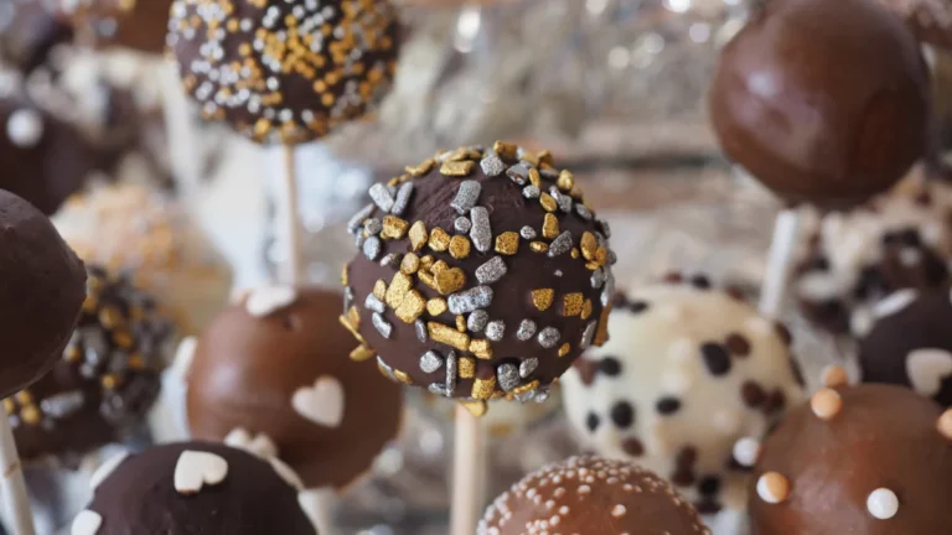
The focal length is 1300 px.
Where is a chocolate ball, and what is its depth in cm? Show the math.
Location: (479, 275)
Edges: (345, 302), (612, 253)
Apparent size = √((612 - 345)² + (302 - 253)²) = 271 px
Physical size ≈ 4.0 cm
Distance from the camera = focal length × physical size / apparent size = 1300 × 4.0 / 271 = 19.2 cm
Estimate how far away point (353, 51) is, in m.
0.237
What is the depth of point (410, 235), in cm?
19.0
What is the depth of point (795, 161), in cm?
23.0
